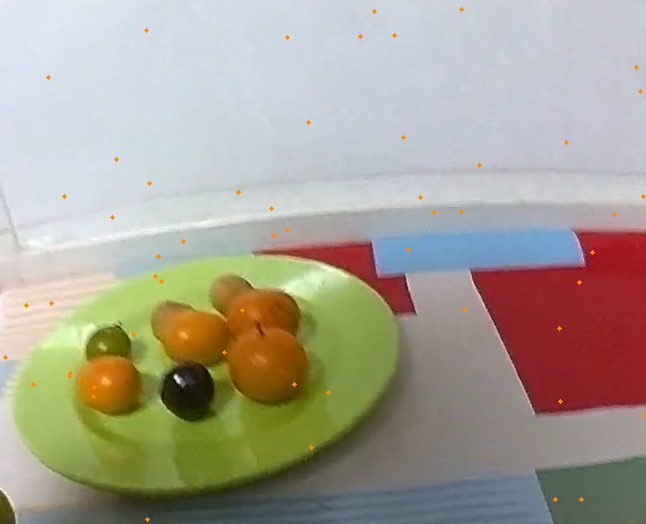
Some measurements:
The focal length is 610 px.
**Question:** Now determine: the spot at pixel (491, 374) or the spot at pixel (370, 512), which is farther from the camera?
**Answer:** The spot at pixel (491, 374).

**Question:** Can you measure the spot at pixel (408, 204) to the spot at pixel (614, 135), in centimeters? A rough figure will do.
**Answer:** 17 centimetres.

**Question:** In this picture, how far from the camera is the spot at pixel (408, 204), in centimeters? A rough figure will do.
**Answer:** 44 centimetres.

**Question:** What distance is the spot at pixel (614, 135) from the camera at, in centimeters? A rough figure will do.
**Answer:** 43 centimetres.

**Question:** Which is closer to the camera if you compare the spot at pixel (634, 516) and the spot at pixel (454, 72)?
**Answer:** The spot at pixel (634, 516).

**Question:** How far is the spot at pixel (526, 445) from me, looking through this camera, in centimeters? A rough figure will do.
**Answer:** 27 centimetres.

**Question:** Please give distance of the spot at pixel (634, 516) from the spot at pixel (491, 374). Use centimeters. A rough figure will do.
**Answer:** 12 centimetres.

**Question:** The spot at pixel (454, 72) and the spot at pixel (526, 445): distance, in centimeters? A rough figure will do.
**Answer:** 26 centimetres.

